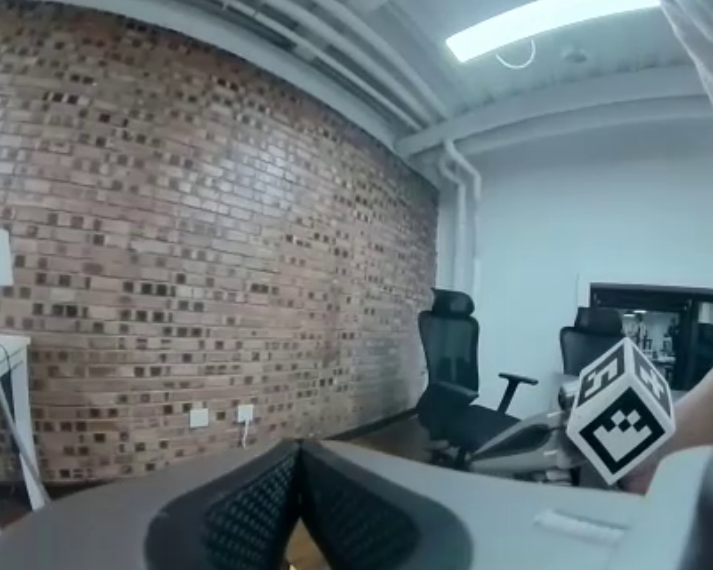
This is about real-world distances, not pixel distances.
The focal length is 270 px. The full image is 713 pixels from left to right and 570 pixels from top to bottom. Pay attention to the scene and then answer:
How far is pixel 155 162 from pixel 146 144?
0.096m

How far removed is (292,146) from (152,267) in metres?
1.067

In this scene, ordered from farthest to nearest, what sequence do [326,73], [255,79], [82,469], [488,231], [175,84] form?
[488,231] → [326,73] → [255,79] → [175,84] → [82,469]

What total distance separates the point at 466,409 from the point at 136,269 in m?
1.900

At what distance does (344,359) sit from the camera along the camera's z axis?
1805 mm

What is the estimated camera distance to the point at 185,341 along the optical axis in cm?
102.2

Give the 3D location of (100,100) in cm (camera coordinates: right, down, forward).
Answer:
(-104.2, -85.8, 70.5)

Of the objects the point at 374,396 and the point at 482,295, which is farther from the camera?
the point at 482,295

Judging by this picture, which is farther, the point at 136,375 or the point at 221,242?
the point at 221,242

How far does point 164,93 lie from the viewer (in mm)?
923

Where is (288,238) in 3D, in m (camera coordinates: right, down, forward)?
(-0.374, -0.267, 1.468)

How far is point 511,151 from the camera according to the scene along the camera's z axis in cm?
237.5

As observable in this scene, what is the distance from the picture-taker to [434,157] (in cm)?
237.2

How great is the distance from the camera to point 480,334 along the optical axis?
235.4 centimetres

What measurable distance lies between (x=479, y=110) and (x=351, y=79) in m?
1.013

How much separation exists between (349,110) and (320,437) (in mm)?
2386

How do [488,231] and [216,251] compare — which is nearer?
[216,251]

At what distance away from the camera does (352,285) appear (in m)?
1.865

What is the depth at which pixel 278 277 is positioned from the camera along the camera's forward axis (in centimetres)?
141.4

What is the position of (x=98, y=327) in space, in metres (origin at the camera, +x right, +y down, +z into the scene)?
(-1.008, 0.155, 0.742)

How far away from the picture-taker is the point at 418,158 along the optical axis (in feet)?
8.056

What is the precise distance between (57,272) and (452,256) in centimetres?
296.1

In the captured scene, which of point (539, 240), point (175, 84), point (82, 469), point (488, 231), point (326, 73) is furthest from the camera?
point (488, 231)
